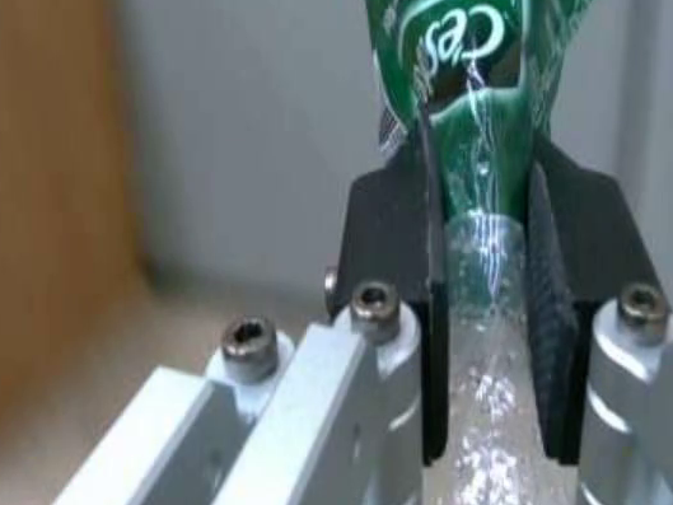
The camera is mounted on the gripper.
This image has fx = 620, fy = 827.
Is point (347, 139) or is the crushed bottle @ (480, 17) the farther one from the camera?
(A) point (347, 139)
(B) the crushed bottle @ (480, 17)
A
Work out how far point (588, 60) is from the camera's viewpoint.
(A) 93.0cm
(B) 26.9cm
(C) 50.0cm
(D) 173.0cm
C
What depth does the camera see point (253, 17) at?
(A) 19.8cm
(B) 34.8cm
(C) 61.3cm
C
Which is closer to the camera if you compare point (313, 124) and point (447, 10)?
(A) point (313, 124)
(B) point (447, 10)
B
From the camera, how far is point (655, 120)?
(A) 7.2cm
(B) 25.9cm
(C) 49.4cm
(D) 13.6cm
C
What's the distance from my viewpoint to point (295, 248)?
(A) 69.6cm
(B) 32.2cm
A
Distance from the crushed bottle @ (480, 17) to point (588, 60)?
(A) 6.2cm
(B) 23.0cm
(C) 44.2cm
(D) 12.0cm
C
